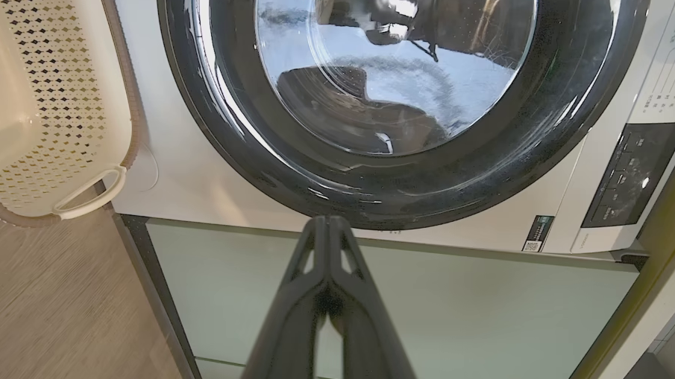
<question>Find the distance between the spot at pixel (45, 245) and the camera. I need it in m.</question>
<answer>0.512 metres</answer>
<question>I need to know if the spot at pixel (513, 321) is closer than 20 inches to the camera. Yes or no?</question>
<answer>No</answer>
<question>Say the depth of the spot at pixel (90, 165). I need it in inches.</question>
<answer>17.7 inches</answer>
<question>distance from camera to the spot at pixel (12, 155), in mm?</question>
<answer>436 millimetres</answer>
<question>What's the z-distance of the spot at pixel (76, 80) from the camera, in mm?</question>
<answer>450 millimetres</answer>
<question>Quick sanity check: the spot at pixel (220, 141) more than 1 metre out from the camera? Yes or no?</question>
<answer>No</answer>
